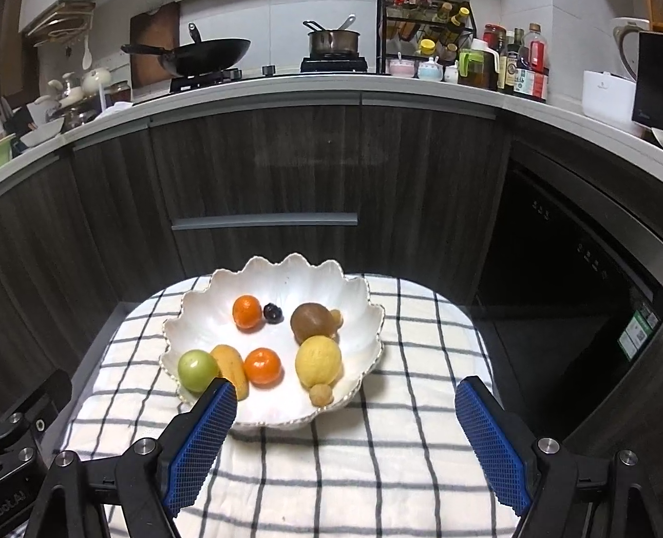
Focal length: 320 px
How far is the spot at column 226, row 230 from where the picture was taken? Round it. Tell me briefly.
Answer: Roughly 93 cm.
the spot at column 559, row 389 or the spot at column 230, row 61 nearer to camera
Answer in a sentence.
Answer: The nearer one is the spot at column 559, row 389.
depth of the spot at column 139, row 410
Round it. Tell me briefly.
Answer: Maybe 33 cm.
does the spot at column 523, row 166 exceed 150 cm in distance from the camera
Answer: No.
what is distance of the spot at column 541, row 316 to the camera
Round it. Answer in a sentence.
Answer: The camera is 59 cm from the spot at column 541, row 316.
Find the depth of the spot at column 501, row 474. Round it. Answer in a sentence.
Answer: I'd estimate 6 cm.
